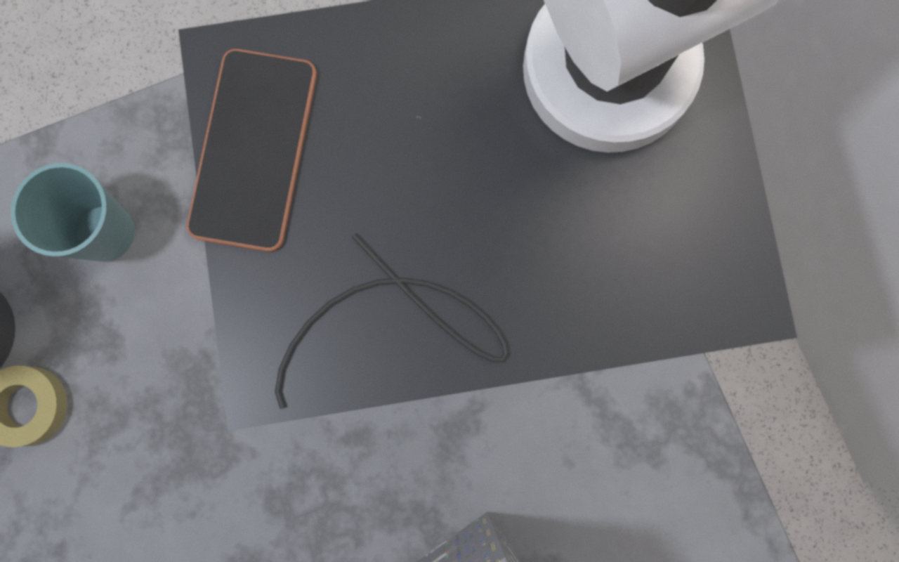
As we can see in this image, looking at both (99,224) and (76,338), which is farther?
(76,338)

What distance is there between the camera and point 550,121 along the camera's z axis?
684 mm

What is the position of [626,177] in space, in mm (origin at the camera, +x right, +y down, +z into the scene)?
(141, -83, 694)

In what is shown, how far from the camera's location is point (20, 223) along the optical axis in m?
0.606

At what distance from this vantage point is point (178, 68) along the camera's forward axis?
1412 millimetres

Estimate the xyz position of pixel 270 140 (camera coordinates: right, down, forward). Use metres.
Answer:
(-0.142, -0.111, 0.689)

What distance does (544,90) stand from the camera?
26.28 inches

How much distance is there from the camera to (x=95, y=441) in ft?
2.176

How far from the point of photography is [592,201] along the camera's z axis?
0.691 meters

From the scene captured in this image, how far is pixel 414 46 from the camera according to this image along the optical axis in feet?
2.325

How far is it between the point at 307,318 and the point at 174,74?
2.904ft

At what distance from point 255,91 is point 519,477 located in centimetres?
36.7

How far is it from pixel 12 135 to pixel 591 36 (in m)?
1.167

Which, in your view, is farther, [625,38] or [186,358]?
[186,358]

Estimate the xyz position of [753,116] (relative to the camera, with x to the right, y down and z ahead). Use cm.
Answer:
(41.9, -22.7, 120.0)

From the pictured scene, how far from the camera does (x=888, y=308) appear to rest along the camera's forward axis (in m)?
1.060

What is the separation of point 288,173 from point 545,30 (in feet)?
0.751

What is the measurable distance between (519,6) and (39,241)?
0.411 metres

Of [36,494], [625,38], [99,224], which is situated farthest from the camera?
[36,494]

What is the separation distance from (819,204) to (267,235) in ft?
2.504

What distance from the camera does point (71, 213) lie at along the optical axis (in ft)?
2.191

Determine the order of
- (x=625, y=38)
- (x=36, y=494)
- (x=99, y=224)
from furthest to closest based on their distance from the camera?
(x=36, y=494) → (x=99, y=224) → (x=625, y=38)
